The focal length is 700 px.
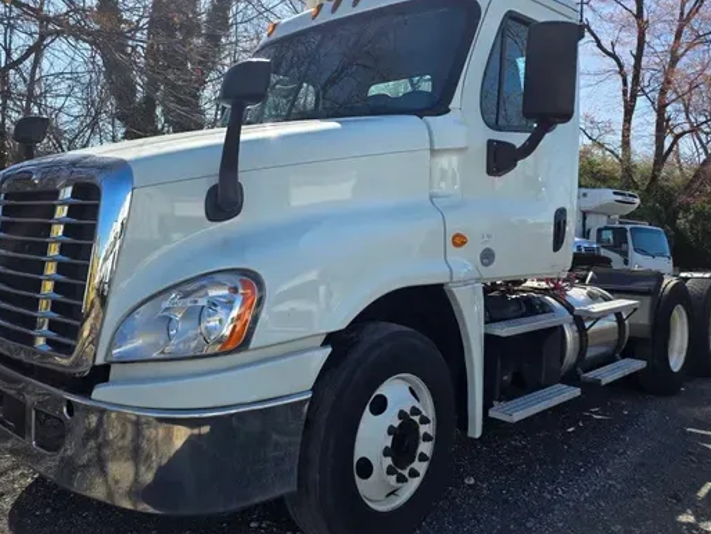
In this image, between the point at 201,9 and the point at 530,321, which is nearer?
the point at 530,321

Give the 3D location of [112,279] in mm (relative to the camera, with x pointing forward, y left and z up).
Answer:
(2556, 892, -46)

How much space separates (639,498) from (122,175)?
3242 mm

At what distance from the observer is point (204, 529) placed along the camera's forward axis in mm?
3424

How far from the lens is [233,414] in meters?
2.58

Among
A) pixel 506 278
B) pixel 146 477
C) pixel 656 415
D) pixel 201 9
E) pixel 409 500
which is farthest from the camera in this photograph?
pixel 201 9

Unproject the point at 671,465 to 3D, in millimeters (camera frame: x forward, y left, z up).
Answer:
(4547, -2018, -1266)

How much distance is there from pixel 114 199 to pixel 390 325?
4.40 feet

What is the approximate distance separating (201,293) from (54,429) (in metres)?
0.80

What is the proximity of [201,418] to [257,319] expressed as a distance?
15.9 inches

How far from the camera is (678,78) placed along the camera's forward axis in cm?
2756

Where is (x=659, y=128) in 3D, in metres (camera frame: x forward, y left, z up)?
(28.39, -12.18, 5.57)

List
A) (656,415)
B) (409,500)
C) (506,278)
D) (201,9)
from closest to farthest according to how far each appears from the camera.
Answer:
(409,500) < (506,278) < (656,415) < (201,9)

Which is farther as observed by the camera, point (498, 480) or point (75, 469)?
point (498, 480)

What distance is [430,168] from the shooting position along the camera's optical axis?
3502mm

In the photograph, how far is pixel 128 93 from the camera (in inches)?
336

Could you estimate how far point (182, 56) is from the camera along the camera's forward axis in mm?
8582

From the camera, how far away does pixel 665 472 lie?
4.41m

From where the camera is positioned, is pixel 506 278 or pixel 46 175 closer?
pixel 46 175

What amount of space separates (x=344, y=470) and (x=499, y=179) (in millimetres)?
1868

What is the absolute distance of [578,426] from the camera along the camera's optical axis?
5.34 metres

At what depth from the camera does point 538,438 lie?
16.3 feet

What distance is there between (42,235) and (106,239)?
0.44 m
